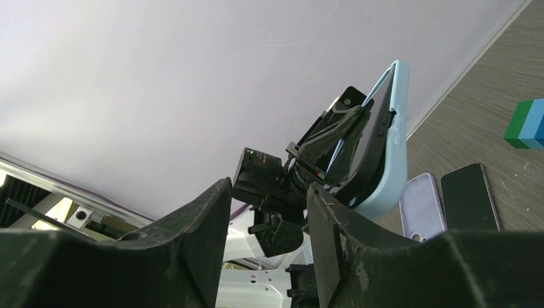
Query: How far away along the pointing direction is the phone at 469,205 from the gripper fingertips? Answer in a sentence.
Result: The phone at 469,205 is 13.0 centimeters ahead.
Query: Tell me the sideways offset of the phone at 469,205 relative to the end effector. Tell me briefly.
Result: Looks like 30.8 centimeters right.
